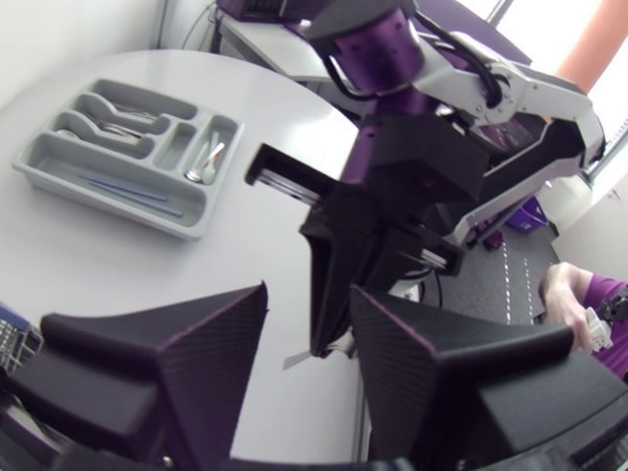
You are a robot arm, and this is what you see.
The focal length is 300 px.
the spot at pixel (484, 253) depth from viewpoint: 77 inches
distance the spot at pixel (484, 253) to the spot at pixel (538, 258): 39 inches
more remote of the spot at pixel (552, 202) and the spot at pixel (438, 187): the spot at pixel (552, 202)
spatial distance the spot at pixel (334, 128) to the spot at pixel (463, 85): 22 inches
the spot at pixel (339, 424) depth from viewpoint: 13 inches
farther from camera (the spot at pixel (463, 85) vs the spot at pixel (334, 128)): the spot at pixel (334, 128)
